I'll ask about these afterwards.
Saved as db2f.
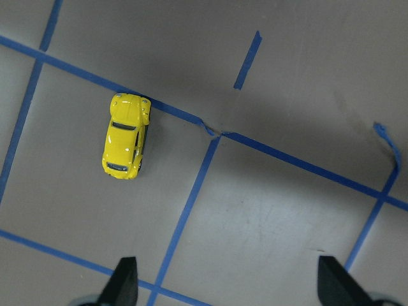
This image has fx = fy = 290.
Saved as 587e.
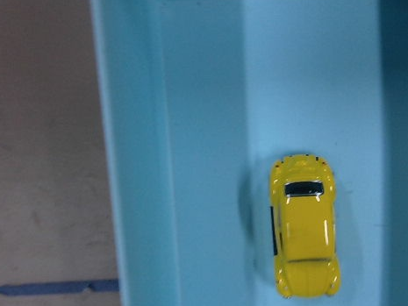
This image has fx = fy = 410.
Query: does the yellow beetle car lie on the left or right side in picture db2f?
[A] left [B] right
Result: [A] left
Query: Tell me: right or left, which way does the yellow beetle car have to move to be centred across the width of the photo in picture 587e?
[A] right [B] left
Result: [B] left
